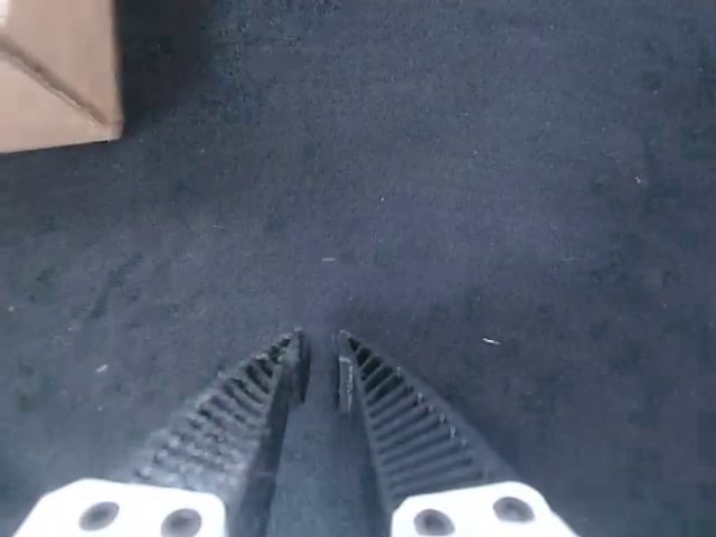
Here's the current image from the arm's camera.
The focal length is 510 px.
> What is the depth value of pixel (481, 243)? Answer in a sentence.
The camera is separated from pixel (481, 243) by 15.3 cm.
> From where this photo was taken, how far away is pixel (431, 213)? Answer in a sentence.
In camera coordinates, pixel (431, 213) has a depth of 15.6 cm.
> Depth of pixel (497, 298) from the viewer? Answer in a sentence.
Pixel (497, 298) appears at a camera distance of 15.0 cm.
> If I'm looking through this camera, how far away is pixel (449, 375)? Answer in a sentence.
Relative to the camera, pixel (449, 375) sits at a depth of 14.8 cm.
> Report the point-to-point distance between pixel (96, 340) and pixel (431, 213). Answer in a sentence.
The straight-line distance between pixel (96, 340) and pixel (431, 213) is 11.0 cm.
